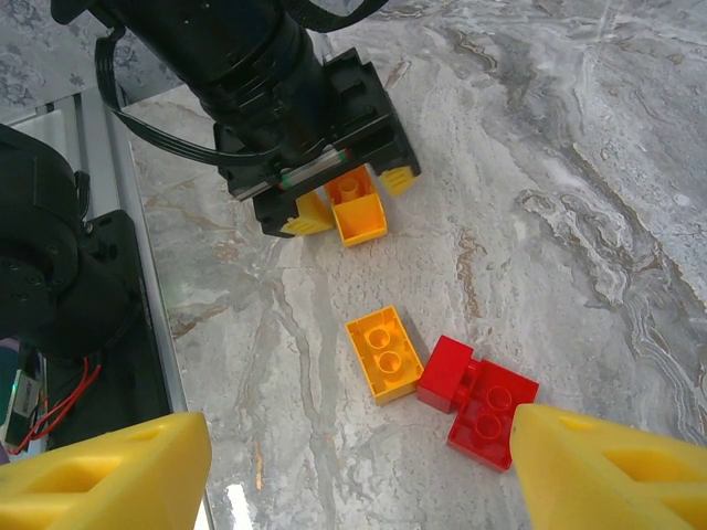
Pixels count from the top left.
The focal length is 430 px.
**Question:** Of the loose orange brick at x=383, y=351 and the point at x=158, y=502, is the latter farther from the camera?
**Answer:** no

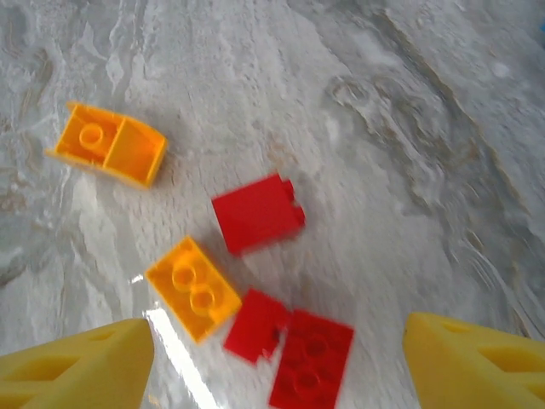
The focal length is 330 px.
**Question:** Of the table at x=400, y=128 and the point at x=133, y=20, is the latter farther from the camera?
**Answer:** yes

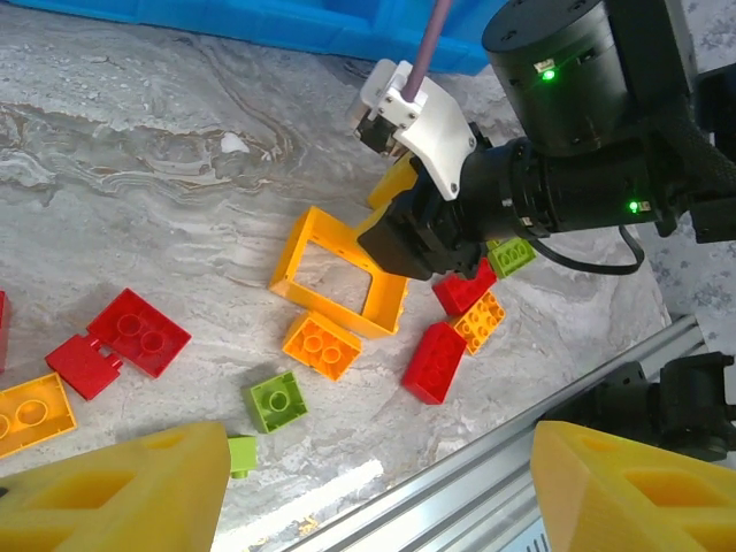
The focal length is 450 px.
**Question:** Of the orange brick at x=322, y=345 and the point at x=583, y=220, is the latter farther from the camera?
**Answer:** no

